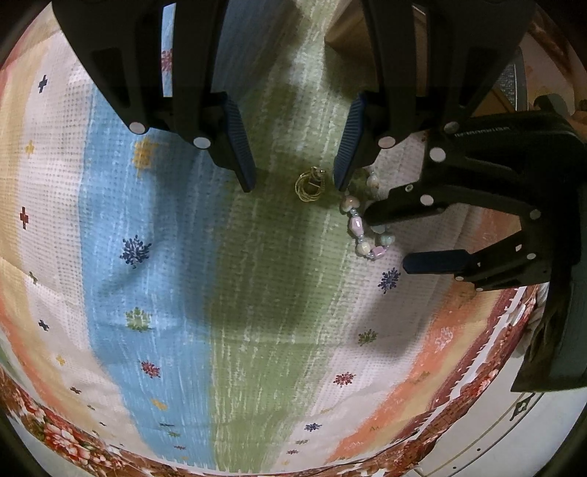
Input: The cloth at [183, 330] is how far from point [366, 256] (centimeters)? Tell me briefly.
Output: My estimate is 14.6 centimetres.
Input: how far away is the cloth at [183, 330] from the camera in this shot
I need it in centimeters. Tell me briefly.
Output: I'd say 14.4 centimetres.
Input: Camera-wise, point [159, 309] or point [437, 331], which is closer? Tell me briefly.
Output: Point [159, 309] is nearer.
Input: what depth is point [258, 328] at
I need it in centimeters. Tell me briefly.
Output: Maybe 15.7 centimetres.
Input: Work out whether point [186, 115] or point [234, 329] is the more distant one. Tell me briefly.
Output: That would be point [234, 329].
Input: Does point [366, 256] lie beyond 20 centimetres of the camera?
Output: No.
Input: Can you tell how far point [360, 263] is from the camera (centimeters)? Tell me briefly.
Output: Looks like 15.8 centimetres.
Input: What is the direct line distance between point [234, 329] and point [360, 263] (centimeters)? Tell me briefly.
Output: Approximately 10.5 centimetres.
